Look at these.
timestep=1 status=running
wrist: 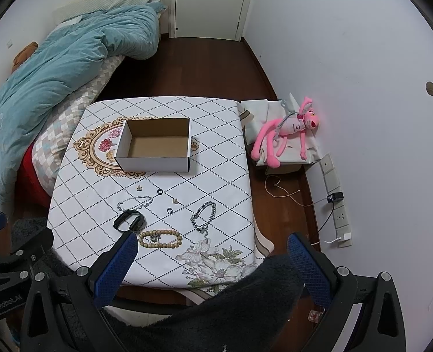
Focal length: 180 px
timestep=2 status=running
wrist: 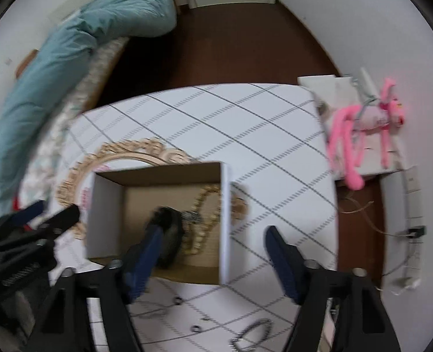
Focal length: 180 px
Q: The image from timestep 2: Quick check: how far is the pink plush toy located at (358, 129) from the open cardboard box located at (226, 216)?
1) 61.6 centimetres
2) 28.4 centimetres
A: 1) 61.6 centimetres
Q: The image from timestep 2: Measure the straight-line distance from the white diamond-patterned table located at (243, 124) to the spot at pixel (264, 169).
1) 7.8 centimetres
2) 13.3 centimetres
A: 1) 7.8 centimetres
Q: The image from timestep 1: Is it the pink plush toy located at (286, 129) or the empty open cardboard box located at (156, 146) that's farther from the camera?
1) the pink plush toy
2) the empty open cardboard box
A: 1) the pink plush toy
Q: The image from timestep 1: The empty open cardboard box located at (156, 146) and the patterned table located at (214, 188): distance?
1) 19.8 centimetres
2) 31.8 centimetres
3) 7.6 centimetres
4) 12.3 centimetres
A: 1) 19.8 centimetres
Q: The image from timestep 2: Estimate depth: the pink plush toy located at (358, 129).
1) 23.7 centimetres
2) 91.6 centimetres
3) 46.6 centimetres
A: 3) 46.6 centimetres
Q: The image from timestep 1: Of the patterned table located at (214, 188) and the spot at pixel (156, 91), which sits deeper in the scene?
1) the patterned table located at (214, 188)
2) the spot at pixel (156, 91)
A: 2) the spot at pixel (156, 91)
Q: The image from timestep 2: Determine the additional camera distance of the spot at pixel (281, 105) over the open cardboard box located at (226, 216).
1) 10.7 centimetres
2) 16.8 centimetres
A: 1) 10.7 centimetres
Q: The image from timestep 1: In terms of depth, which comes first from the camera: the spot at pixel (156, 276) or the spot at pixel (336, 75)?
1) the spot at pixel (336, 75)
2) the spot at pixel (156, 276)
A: 2) the spot at pixel (156, 276)
